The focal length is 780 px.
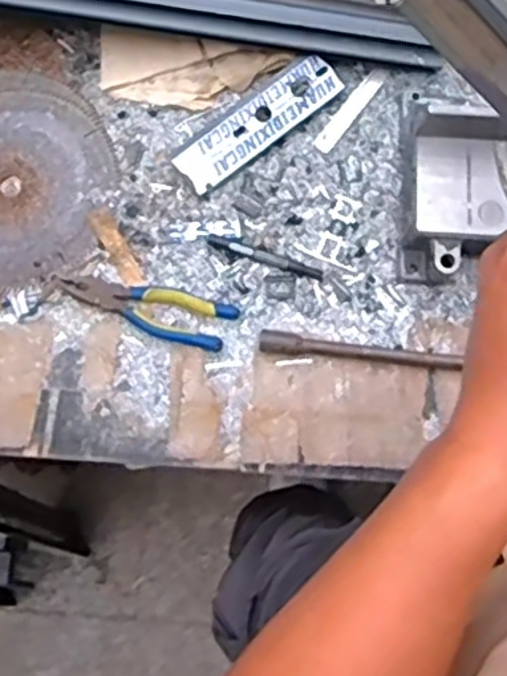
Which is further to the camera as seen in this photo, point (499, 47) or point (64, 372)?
point (64, 372)

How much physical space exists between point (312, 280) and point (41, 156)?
1.127 ft

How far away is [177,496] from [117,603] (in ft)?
0.654

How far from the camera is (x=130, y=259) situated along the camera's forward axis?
2.829 feet

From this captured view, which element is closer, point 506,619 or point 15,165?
point 506,619

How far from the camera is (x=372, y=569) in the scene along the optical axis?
0.360 m

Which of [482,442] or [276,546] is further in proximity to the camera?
[276,546]

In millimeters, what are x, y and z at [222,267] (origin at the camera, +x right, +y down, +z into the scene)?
(-34, -80, 855)

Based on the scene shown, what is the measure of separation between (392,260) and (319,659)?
1.787 ft

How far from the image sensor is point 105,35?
88.0 cm

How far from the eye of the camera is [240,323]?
84.8 centimetres

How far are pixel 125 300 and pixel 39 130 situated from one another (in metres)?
0.230

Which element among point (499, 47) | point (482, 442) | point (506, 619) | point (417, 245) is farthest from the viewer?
point (417, 245)

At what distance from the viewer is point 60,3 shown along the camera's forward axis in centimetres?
81.3

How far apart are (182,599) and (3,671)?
0.339m

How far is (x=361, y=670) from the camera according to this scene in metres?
0.354

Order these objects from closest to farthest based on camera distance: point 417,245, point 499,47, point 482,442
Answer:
point 499,47 < point 482,442 < point 417,245

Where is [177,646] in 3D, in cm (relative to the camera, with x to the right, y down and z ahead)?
(-13.1, 52.4, 147.4)

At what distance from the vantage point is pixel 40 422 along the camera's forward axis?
0.835m

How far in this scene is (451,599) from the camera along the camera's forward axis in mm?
351

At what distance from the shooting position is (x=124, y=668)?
1.501m

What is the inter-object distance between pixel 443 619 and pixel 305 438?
47.9cm

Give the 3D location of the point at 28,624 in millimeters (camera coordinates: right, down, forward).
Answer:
(-391, 488, 1481)
